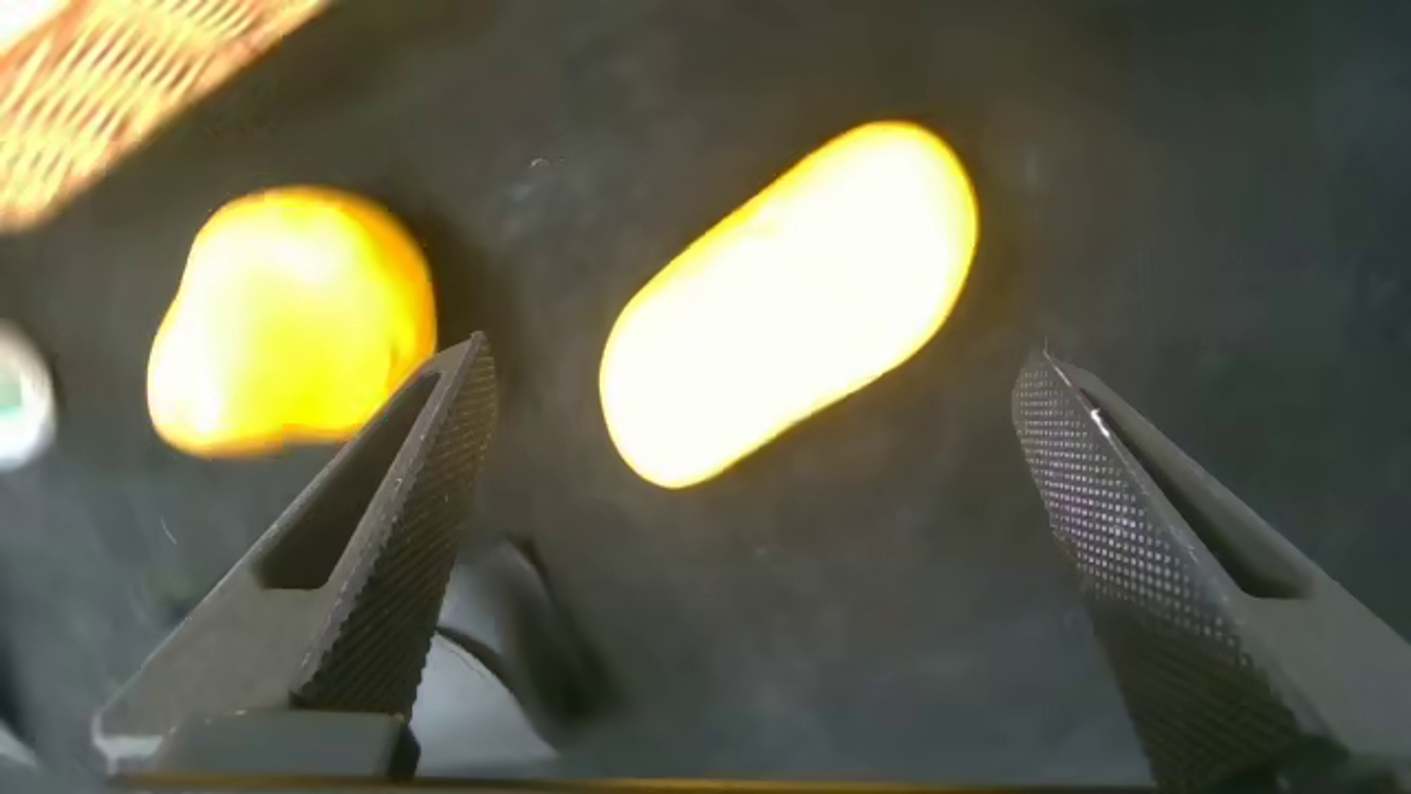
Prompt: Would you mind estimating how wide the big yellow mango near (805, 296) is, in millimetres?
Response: 55

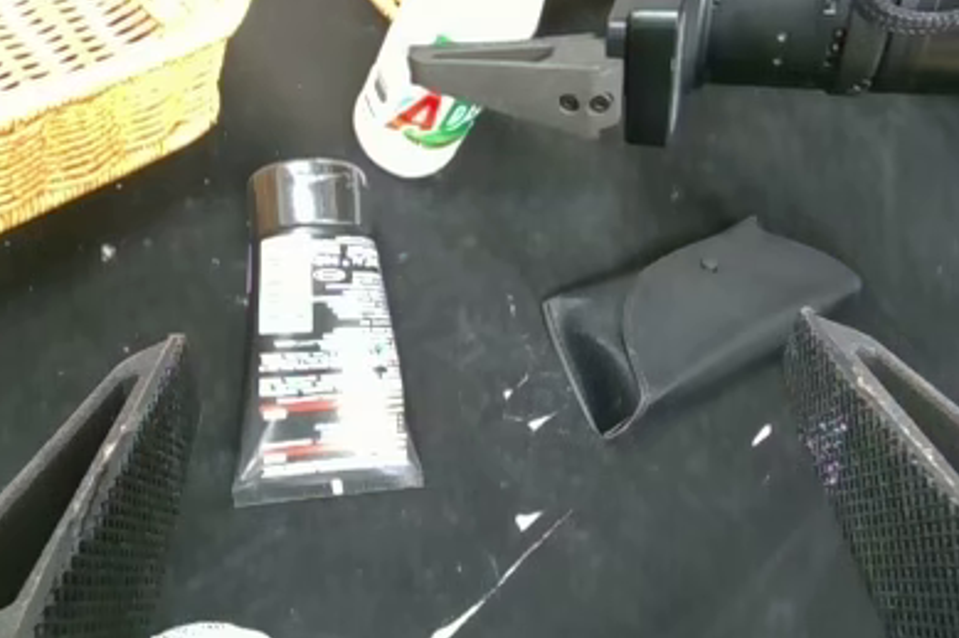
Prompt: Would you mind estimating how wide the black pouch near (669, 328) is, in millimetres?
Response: 65

